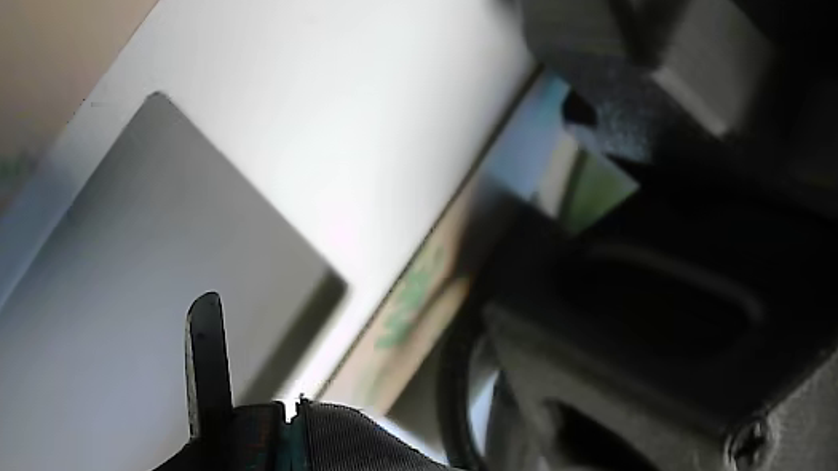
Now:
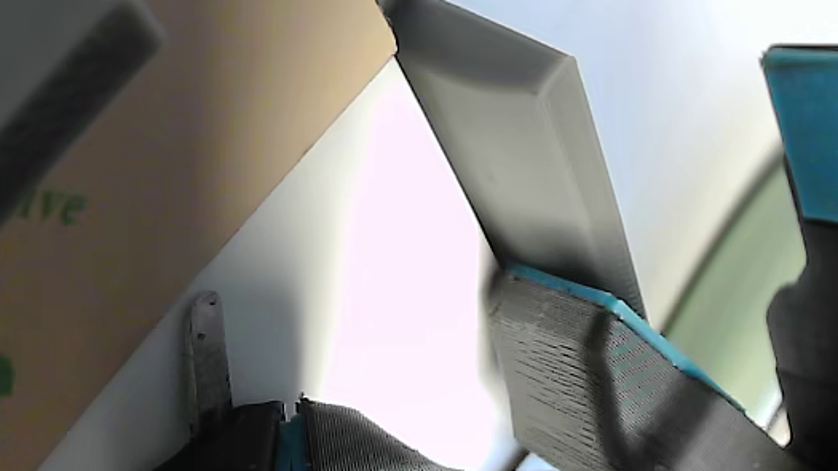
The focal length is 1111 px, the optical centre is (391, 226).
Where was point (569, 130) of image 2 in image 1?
out of view
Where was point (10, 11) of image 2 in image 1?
out of view
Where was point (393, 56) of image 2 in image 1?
out of view
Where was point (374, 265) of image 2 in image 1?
out of view
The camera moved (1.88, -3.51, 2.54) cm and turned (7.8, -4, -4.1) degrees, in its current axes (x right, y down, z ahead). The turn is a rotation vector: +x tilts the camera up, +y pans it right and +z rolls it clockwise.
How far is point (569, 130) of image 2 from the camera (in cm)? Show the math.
Match in image 1: out of view, so can't triangulate
Estimated depth ≈ 11.6 cm
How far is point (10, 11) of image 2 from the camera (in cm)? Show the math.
Match in image 1: out of view, so can't triangulate
Estimated depth ≈ 6.9 cm
